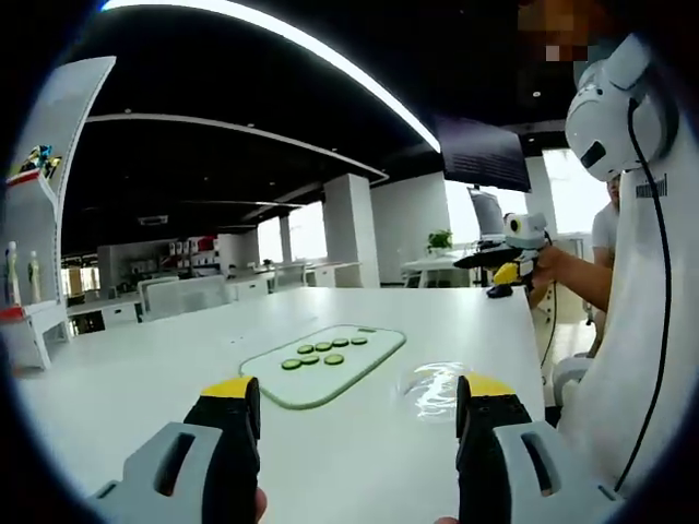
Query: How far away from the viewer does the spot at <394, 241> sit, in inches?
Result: ~217.9 inches.
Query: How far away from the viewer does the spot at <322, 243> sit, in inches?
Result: ~221.1 inches.
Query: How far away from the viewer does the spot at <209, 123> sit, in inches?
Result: ~74.4 inches.
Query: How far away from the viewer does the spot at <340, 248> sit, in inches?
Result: ~195.2 inches.
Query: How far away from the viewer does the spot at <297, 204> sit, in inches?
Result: ~219.1 inches.
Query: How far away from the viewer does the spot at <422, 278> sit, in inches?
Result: ~92.9 inches.
